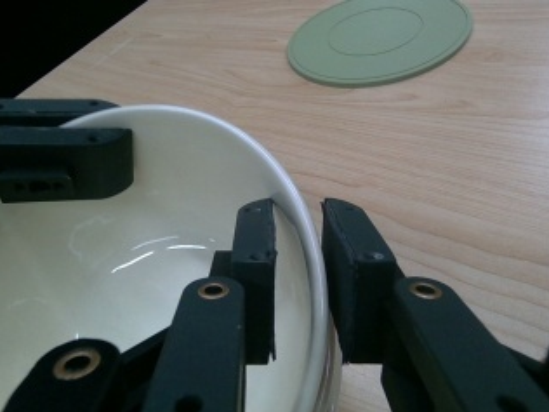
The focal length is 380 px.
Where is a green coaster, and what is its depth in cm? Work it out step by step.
Pixel: (370, 42)
Edges: (289, 43), (464, 43)
Span in pixels = 464 − 289 = 175 px
Real span ≈ 15.5 cm
Distance from the camera = focal length × real span / span in pixels = 380 × 15.5 / 175 = 33.7 cm
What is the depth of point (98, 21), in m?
0.814
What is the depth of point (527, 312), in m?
0.166
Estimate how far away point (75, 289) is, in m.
0.165
